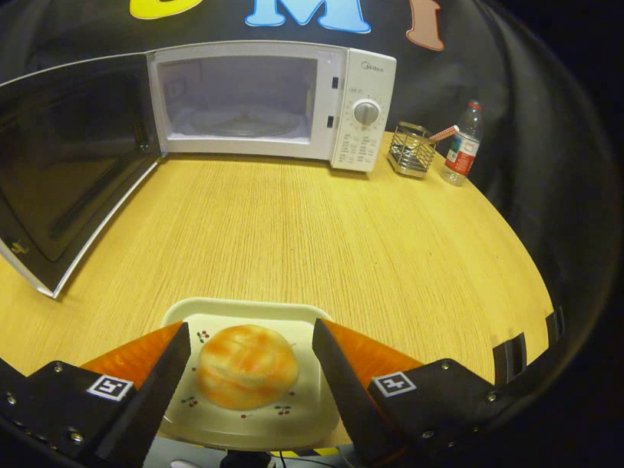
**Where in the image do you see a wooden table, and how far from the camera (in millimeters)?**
291,233, 312 mm

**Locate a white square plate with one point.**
245,314

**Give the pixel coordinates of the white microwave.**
360,72

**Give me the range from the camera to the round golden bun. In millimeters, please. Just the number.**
137

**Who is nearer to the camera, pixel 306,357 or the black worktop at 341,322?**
Not visible.

